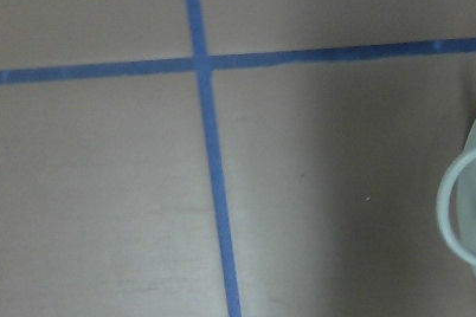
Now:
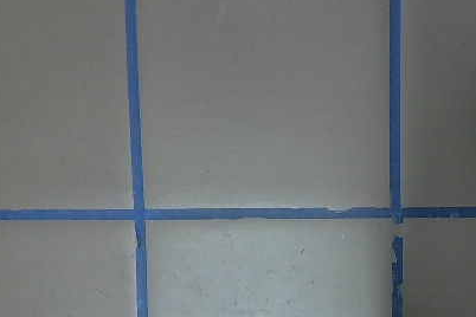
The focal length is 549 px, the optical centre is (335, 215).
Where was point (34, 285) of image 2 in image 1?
out of view
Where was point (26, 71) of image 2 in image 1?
out of view
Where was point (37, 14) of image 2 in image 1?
out of view
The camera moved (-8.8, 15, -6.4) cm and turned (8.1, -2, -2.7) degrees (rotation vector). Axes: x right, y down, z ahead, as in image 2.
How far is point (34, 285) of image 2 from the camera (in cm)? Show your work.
Match in image 1: out of view, so can't triangulate
Estimated depth: about 52.3 cm
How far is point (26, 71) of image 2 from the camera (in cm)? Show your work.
Match in image 1: out of view, so can't triangulate
Estimated depth: about 50.7 cm
